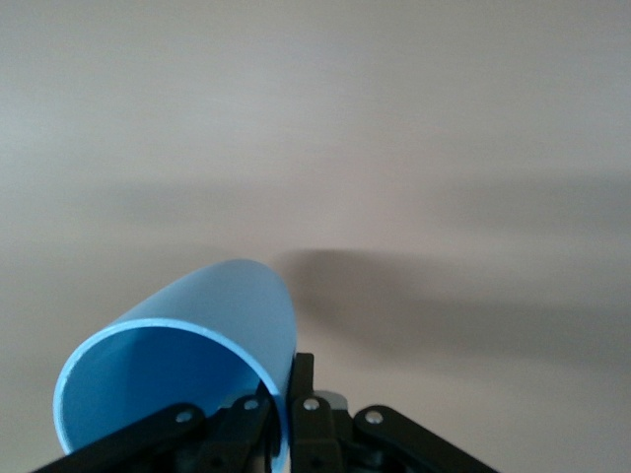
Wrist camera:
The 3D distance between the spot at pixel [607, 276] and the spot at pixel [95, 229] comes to 13.7 in.
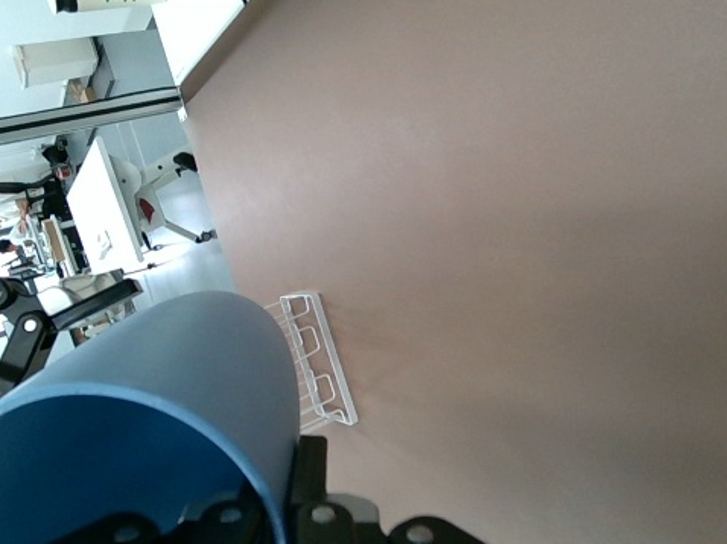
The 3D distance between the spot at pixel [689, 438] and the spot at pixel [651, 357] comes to 2.7 in.
